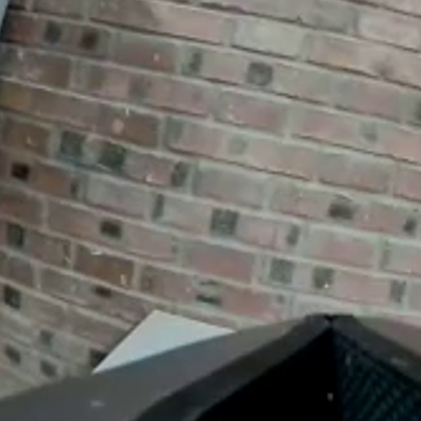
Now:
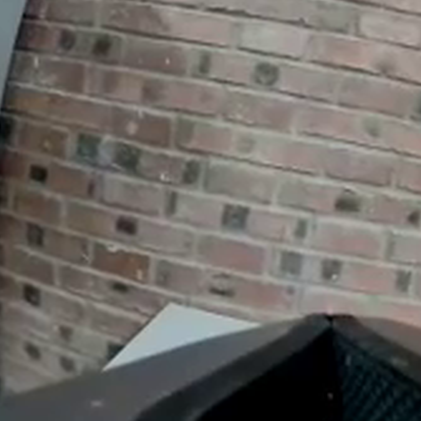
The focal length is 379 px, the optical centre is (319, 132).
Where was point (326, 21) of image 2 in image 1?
[324, 20]
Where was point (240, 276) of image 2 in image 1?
[229, 283]
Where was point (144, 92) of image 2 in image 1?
[132, 89]
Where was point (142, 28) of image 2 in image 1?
[132, 23]
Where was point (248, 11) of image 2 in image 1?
[243, 7]
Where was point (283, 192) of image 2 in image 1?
[275, 197]
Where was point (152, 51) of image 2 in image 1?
[141, 47]
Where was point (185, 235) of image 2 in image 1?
[171, 240]
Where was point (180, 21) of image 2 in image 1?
[172, 16]
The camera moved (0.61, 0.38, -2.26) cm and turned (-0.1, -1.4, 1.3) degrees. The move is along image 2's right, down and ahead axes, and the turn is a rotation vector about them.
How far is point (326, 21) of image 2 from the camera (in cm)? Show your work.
Match in image 1: (324, 20)
Lens distortion: small
Without the rotation = (324, 20) rotated by (0.1, 1.4, -1.3) degrees = (331, 19)
Shift in x = 331 − 326 = 5 px, too small to triangulate
Depth by eye ≈ 59.5 cm
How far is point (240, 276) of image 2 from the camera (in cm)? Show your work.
Match in image 1: (229, 283)
Lens distortion: too large to triangulate
Depth by eye ≈ 58.0 cm
